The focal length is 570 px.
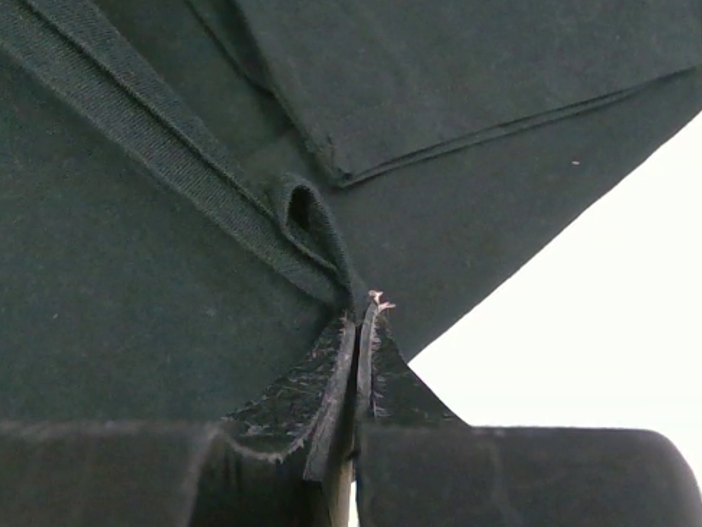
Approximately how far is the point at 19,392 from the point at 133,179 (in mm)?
76

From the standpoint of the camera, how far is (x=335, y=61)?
0.203 meters

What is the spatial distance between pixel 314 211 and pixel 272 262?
2.2cm

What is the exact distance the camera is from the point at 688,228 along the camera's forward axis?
27.5 cm

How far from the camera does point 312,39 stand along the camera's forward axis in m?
0.200

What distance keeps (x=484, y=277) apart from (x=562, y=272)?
4.5 cm

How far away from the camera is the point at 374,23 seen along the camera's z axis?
8.24 inches

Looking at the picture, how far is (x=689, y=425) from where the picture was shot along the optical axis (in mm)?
287

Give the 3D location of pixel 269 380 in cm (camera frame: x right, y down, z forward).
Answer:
(-2.9, 4.2, 20.8)

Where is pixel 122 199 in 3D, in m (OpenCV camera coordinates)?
(-0.075, -0.021, 0.191)

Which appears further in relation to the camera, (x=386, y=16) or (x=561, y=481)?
(x=386, y=16)

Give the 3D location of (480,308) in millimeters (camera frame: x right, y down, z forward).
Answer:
(56, 19, 244)

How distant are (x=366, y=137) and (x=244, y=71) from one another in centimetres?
4.8

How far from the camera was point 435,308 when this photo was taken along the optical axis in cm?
23.0

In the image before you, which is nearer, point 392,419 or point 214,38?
point 392,419

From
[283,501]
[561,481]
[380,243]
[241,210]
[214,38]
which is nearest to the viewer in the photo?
[561,481]

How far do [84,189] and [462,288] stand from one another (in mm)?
144

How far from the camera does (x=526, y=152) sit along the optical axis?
0.768 feet

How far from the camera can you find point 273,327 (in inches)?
8.12

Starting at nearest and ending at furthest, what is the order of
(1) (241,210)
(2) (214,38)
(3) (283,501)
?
(3) (283,501) → (1) (241,210) → (2) (214,38)

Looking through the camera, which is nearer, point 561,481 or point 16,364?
point 561,481

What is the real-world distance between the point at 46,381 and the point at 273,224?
0.089 m

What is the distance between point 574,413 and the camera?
0.866 ft
